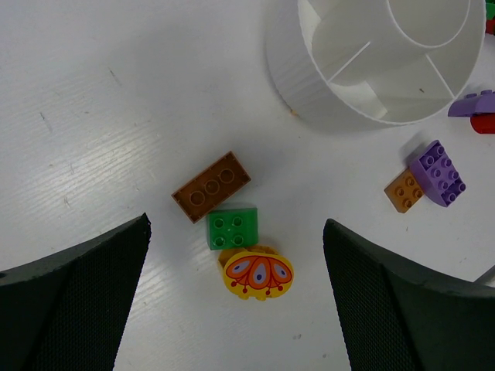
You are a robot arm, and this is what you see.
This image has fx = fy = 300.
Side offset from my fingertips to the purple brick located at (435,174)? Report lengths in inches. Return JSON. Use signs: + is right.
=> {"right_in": 7.6}
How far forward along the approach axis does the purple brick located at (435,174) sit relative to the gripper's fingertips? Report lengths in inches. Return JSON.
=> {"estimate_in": 4.8}
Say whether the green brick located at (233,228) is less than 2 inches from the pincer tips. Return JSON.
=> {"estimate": false}
